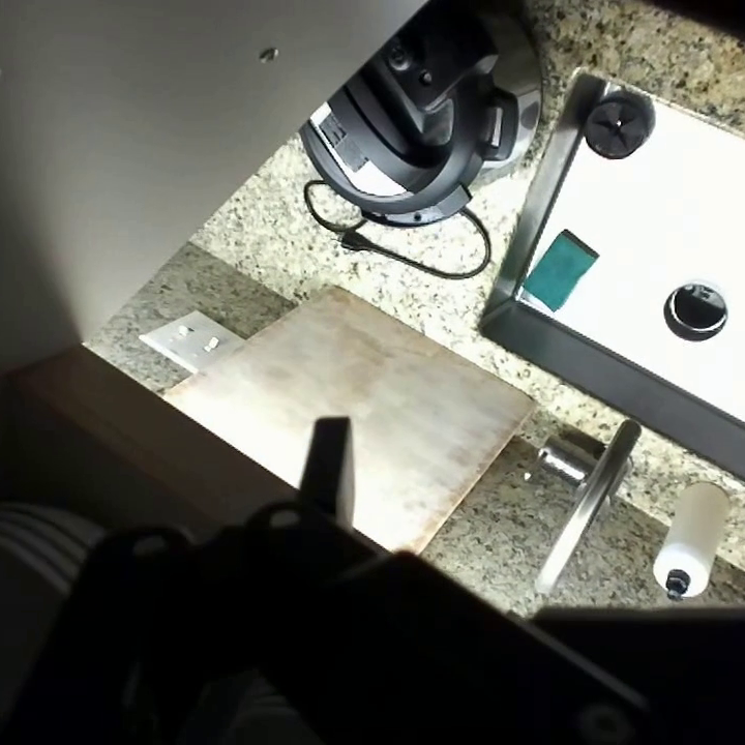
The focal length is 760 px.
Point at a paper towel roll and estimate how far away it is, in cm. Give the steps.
Pixel: (682, 567)
Opposite edges: (667, 534), (716, 548)
Size in the image = √((716 − 667)² + (548 − 534)²) = 51 px
Actual size ≈ 6.1 cm
Distance = focal length × actual size / size in the image = 760 × 6.1 / 51 = 90.9 cm
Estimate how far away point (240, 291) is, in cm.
127.7
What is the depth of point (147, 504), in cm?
51.7
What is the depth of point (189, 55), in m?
0.29
